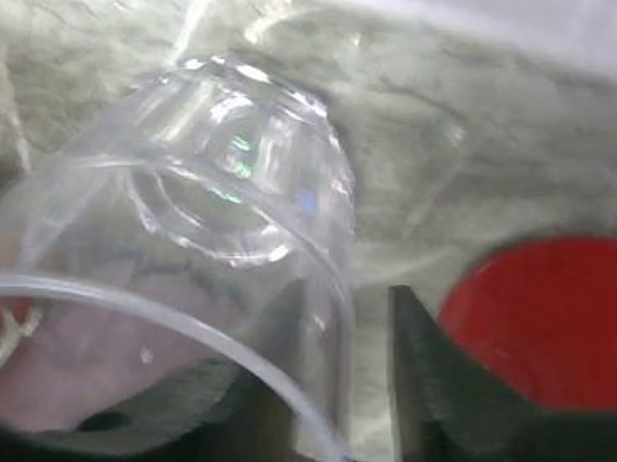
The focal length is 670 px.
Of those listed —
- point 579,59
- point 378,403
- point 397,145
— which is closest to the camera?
point 579,59

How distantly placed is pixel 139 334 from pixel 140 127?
56mm

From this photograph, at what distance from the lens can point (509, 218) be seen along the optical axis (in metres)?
0.18

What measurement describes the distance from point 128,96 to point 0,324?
0.07 m

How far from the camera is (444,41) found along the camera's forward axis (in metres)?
0.15

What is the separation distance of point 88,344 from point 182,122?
0.07 meters

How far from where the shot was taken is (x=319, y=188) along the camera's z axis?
16.4cm

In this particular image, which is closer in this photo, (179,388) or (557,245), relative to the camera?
(179,388)

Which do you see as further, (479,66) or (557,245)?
(557,245)

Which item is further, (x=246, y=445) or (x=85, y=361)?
(x=85, y=361)

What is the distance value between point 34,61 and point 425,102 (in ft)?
0.33

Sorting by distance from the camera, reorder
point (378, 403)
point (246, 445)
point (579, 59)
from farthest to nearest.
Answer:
1. point (378, 403)
2. point (579, 59)
3. point (246, 445)

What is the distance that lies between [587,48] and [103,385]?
142 mm

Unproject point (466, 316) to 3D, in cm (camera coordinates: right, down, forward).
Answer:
(4.2, 2.3, 17.3)

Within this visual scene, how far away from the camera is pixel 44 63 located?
17.4 centimetres

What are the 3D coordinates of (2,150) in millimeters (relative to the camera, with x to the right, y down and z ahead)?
(-86, -23, 195)

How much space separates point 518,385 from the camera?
138 millimetres

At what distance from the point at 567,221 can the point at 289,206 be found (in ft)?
0.26

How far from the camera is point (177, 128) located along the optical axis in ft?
0.50

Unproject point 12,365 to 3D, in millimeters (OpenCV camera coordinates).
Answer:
(-75, 34, 176)

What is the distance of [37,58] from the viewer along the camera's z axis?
0.570 ft

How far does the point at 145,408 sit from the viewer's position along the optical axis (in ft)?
0.27

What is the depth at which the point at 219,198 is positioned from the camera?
145mm
